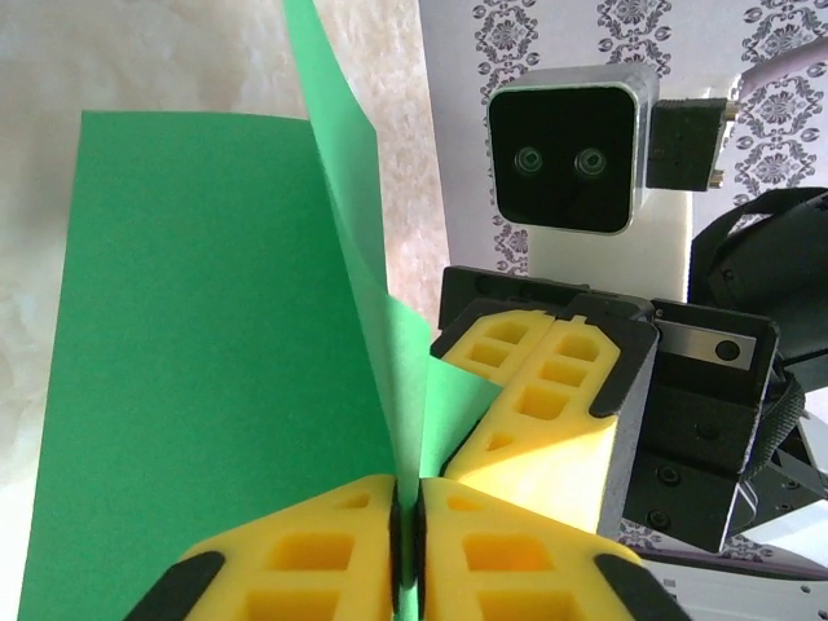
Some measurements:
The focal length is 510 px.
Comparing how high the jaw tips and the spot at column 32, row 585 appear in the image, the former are higher.
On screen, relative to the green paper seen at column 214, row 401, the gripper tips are lower.
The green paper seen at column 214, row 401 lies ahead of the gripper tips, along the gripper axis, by 4.2 centimeters.
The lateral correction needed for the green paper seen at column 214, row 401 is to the left.
